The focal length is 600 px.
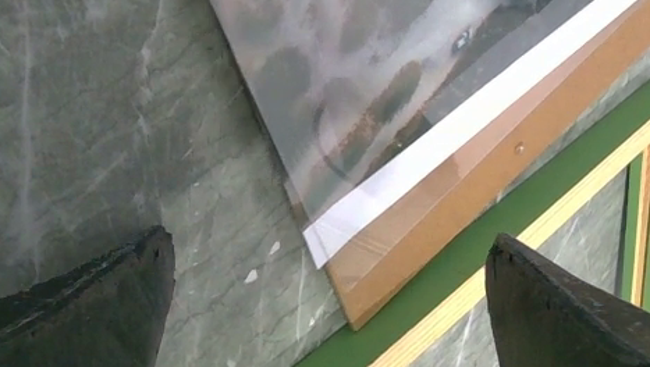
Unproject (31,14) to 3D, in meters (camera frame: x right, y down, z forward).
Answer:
(-0.057, -0.033, 0.117)

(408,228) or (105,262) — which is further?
(408,228)

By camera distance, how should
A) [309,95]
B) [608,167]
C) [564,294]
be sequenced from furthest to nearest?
[608,167] → [309,95] → [564,294]

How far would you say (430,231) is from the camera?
0.222 meters

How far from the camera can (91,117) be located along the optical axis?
0.431 feet

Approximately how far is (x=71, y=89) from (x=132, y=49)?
15 mm

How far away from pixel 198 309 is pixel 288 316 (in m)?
0.035

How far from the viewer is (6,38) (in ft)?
0.380

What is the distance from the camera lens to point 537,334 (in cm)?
10.6

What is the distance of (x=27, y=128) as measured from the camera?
0.124 metres

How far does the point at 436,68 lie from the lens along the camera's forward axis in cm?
19.2

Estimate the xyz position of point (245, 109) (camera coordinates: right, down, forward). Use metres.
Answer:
(-0.020, -0.019, 0.156)

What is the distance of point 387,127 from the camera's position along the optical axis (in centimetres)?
18.7

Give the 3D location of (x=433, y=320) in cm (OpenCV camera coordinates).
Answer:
(3.9, 4.9, 21.6)

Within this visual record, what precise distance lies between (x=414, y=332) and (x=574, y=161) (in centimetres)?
12.0

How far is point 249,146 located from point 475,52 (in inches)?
3.54

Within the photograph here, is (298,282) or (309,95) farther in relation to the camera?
(298,282)

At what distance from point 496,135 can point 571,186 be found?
0.176 feet

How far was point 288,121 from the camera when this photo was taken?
16.1 centimetres

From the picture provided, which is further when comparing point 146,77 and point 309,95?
point 309,95

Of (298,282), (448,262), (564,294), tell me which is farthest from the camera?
(448,262)

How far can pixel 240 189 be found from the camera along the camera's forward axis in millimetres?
164
